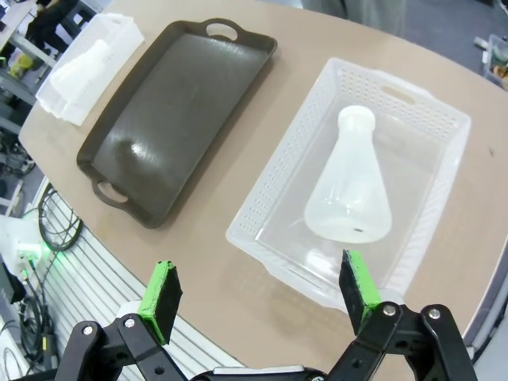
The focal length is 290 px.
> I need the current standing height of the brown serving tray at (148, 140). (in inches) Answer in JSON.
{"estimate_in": 0.8}
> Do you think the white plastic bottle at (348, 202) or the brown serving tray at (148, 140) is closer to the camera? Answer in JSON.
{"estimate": "white plastic bottle"}
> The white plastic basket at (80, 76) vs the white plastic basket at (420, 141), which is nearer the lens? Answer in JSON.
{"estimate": "white plastic basket at (420, 141)"}
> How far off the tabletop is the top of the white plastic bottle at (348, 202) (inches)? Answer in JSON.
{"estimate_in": 3.3}
